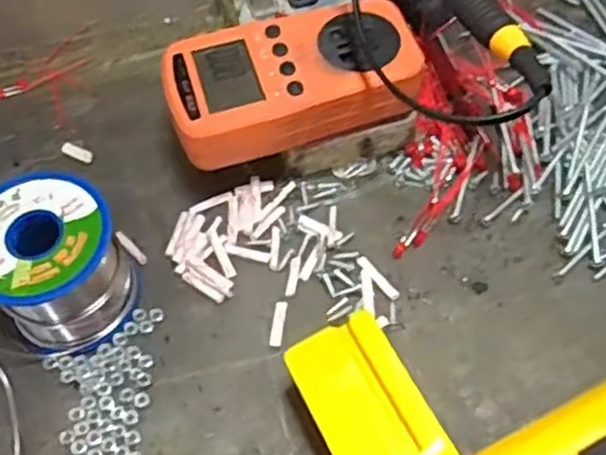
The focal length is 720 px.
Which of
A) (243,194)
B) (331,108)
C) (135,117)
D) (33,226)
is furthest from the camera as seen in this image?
(135,117)

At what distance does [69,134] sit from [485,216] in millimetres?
244

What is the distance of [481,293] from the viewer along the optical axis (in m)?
0.369

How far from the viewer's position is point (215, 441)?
13.13 inches

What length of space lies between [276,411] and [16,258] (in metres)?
0.136

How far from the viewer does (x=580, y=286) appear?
372mm

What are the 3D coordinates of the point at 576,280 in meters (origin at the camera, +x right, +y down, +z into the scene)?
(0.140, 0.027, 0.373)

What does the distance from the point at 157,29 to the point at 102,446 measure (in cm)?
26.9

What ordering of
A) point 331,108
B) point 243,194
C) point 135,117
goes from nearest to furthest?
1. point 331,108
2. point 243,194
3. point 135,117

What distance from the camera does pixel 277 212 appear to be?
1.289 ft

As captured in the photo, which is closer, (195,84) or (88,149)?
(195,84)

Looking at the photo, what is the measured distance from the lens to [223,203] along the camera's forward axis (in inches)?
15.49

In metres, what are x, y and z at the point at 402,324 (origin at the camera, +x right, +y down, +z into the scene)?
(0.049, 0.048, 0.360)

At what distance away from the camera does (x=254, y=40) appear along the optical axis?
372 mm

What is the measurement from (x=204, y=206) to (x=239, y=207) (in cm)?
2.0

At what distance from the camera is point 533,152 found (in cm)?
40.5

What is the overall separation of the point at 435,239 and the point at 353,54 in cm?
10.6

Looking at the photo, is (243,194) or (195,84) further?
(243,194)

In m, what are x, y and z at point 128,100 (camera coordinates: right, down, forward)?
(-0.107, -0.079, 0.442)

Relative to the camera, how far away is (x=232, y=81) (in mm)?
362

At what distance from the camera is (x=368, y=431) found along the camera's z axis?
287 millimetres

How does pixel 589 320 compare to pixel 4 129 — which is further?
pixel 4 129

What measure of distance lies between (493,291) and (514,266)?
20mm
